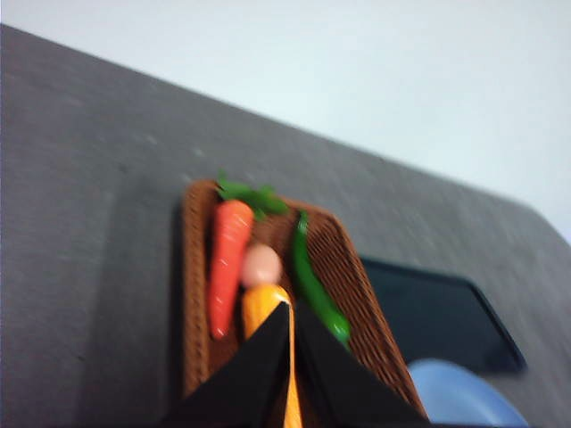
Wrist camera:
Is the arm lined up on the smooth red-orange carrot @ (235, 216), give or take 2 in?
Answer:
No.
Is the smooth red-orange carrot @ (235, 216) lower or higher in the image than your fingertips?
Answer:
Higher.
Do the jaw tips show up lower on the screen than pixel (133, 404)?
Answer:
No.
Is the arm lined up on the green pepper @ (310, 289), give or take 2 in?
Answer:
No.
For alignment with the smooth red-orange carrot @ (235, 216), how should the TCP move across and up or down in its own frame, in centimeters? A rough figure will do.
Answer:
Left by 6 cm; down by 7 cm.
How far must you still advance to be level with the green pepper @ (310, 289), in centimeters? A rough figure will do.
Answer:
27 cm.
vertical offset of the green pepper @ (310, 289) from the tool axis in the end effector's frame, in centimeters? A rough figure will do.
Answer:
Down by 15 cm.
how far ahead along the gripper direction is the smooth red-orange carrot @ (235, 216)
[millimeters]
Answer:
279 mm.
